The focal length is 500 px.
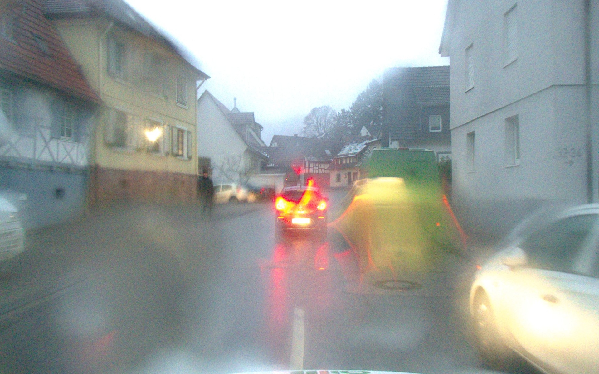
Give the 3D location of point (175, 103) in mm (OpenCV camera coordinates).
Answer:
(-6870, -4060, 26832)

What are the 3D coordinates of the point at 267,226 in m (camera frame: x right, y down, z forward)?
(-1.08, 1.17, 14.63)

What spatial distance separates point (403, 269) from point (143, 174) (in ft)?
55.1

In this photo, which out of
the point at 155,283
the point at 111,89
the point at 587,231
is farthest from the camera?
the point at 111,89

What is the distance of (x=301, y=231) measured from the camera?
14.6m

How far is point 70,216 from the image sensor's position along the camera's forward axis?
1822 centimetres

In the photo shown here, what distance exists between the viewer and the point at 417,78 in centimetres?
3962

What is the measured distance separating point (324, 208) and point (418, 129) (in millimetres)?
22801

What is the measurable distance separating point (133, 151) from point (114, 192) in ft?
7.89

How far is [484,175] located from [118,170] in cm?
1452

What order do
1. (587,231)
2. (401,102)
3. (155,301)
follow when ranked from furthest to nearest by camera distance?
(401,102) → (155,301) → (587,231)

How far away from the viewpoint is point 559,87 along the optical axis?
1098cm

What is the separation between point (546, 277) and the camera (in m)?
3.64

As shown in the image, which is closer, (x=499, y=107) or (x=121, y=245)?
(x=121, y=245)

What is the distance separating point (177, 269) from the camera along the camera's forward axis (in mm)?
9367

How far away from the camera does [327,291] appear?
743 cm

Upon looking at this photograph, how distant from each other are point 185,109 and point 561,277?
26.4 metres

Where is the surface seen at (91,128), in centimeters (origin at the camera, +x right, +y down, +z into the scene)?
(-816, -204, 1936)

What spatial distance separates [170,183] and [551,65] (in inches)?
768

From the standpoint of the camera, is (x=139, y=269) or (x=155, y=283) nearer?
(x=155, y=283)

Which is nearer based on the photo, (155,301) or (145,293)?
(155,301)

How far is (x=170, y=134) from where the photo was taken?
2622 cm

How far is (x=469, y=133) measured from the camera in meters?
17.1
